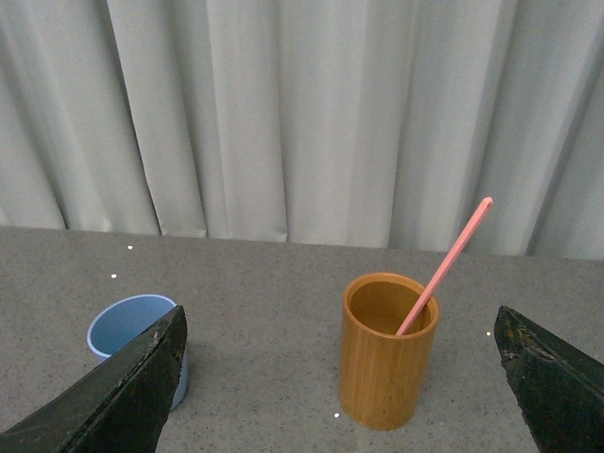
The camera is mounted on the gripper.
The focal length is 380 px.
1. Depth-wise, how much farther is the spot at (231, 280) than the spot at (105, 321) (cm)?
19.2 centimeters, approximately.
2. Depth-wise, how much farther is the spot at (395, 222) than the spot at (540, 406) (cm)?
55.9 centimeters, approximately.
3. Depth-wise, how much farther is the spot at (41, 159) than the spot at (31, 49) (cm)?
10.7 centimeters, approximately.
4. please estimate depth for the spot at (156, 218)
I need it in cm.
65.0 centimeters or so.
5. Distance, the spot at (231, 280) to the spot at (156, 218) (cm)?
Close to 20.3 centimeters.
